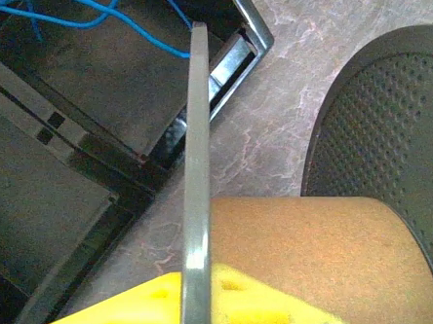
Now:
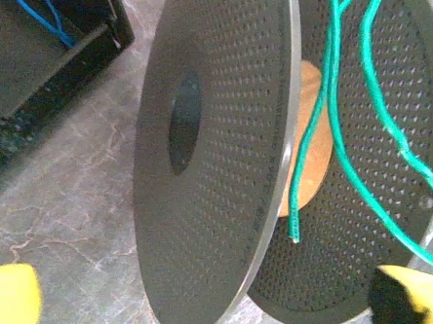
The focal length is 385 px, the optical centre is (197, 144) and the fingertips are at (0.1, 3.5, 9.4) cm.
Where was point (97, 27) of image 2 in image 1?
[231, 37]
